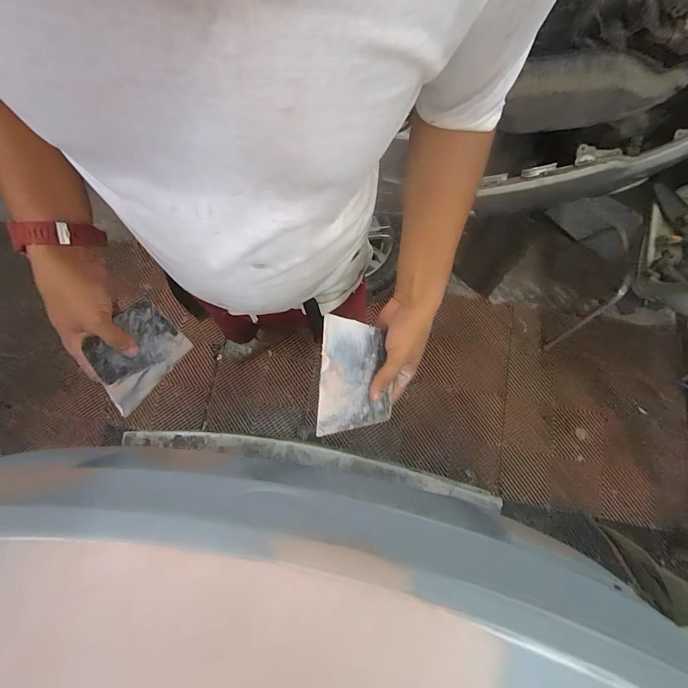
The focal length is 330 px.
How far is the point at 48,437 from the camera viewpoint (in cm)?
141.9

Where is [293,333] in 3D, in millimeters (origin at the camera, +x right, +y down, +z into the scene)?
(-222, -45, 1433)

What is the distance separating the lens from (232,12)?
15.3cm

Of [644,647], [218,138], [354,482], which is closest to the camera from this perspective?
[218,138]

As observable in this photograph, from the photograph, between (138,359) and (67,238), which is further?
(138,359)

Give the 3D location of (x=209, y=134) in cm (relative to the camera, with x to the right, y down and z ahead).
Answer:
(-8.6, -13.4, 20.9)

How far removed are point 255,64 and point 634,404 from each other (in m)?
1.739

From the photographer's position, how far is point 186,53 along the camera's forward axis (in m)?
0.167

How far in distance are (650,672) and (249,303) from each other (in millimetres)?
548

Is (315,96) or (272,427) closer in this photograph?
(315,96)

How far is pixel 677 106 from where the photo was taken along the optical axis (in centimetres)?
81.9

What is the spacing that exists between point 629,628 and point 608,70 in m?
0.923

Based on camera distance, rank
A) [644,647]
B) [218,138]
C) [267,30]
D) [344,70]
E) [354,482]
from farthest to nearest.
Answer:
[354,482]
[644,647]
[218,138]
[344,70]
[267,30]

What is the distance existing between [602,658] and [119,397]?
559 mm

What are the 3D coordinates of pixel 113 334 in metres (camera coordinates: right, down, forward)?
(-0.265, -0.011, 0.378)

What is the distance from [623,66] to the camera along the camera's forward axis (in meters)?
0.647

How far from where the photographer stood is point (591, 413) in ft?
4.402

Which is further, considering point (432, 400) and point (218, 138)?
point (432, 400)

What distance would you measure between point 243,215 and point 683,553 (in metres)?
1.772

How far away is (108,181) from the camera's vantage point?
26.7 centimetres

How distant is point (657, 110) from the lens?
0.852 meters

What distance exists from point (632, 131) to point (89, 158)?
3.976 feet

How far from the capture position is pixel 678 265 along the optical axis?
3.288 feet
